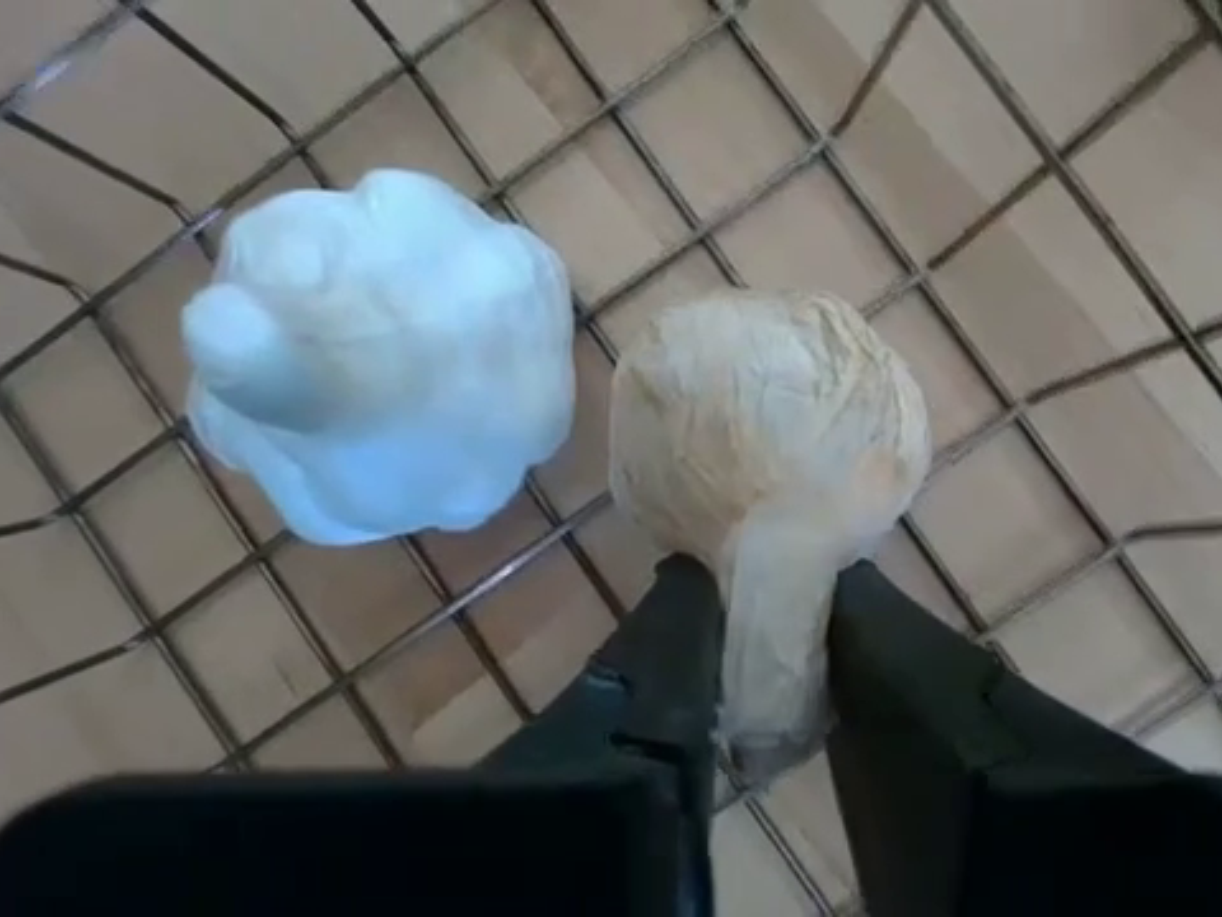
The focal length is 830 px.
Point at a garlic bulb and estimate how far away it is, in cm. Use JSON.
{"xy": [770, 424], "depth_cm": 10.5}
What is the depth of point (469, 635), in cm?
15.7
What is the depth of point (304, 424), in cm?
11.6
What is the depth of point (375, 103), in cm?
15.9
